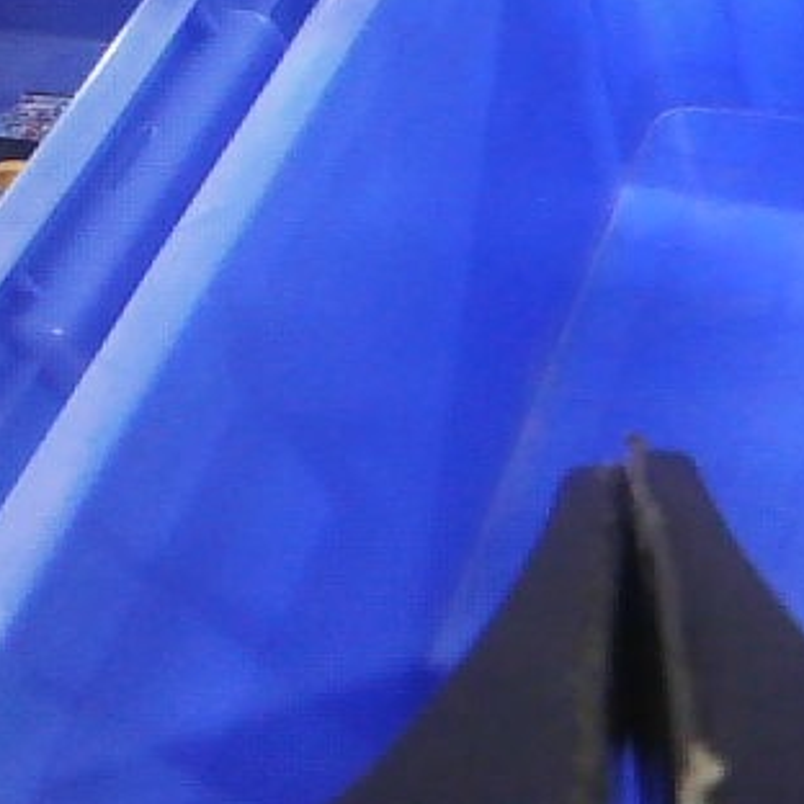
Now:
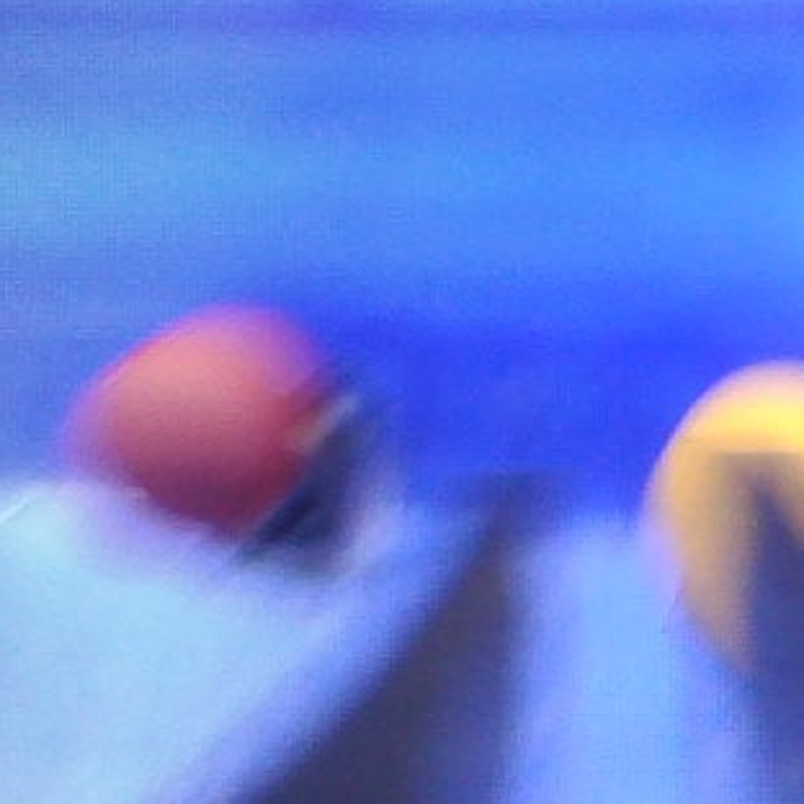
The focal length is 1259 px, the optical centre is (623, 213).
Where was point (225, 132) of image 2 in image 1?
out of view
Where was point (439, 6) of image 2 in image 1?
out of view
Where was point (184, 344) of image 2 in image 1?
out of view
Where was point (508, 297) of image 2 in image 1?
out of view
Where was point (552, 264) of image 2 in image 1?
out of view
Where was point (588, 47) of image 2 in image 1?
out of view
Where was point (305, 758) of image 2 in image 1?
on the gripper
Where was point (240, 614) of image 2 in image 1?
out of view
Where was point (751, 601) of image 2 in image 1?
on the gripper
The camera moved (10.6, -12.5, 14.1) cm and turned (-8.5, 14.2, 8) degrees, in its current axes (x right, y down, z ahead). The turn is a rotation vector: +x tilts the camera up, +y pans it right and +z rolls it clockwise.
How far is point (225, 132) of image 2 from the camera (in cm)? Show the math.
Match in image 1: out of view, so can't triangulate
Estimated depth: about 20.1 cm
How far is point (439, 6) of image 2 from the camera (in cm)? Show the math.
Match in image 1: out of view, so can't triangulate
Estimated depth: about 16.5 cm
